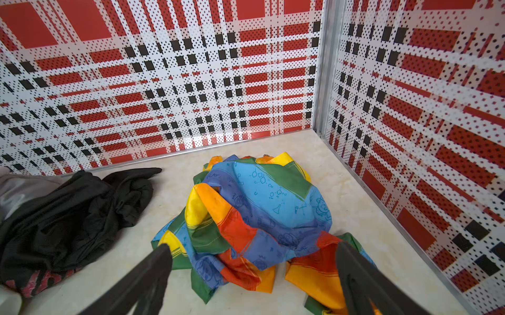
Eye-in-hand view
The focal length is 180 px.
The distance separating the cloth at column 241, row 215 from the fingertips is 19.0 centimeters.
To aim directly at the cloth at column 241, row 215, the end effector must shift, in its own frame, down.
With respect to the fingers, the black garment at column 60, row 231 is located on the left.
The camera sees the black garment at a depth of 28.8 centimeters.
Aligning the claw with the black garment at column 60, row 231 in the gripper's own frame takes 31.5 centimeters to the left and 14.8 centimeters down.
